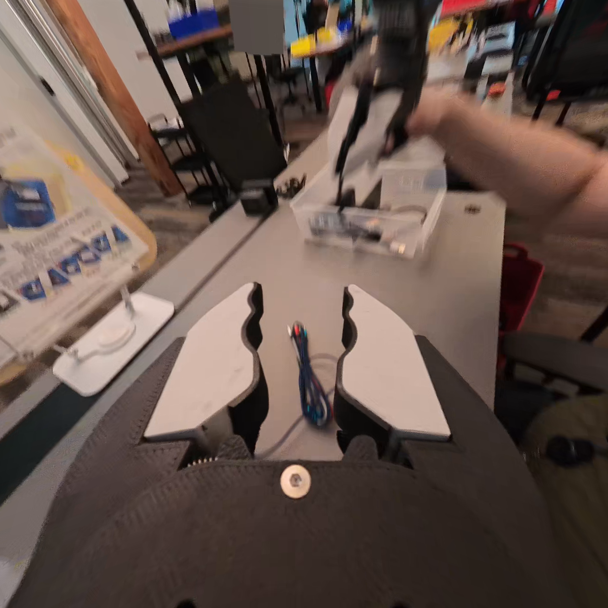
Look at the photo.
distance from the small black box at (256, 197) to the surface at (436, 141) is roughly 20.5 in
The surface at (52, 412) and the surface at (64, 72) are 183.4 in apart.
The camera is separated from the surface at (52, 412) by 17.8 in.
The surface at (331, 201) and the surface at (19, 9) differ in depth, and the closer of them is the surface at (331, 201).
Subtracting the depth of the surface at (396, 199) from that of the surface at (142, 70) gives 129.9 in.
The range from the camera to the small black box at (256, 197) is 29.1 in.
The distance separating the surface at (142, 70) and the surface at (331, 201) is roughly 209.4 in.
The image puts the surface at (64, 72) at a depth of 121.0 in.
